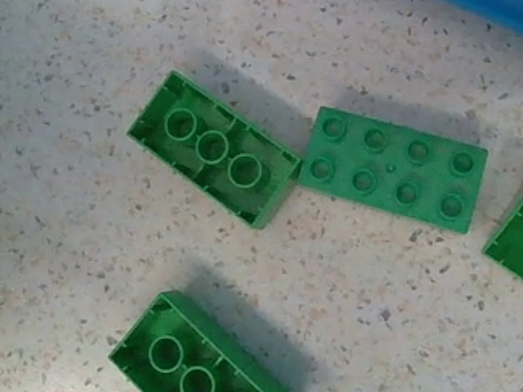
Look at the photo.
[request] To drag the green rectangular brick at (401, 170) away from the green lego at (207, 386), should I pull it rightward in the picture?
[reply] Yes.
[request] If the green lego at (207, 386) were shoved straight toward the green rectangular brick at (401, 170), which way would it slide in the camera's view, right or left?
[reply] Right.
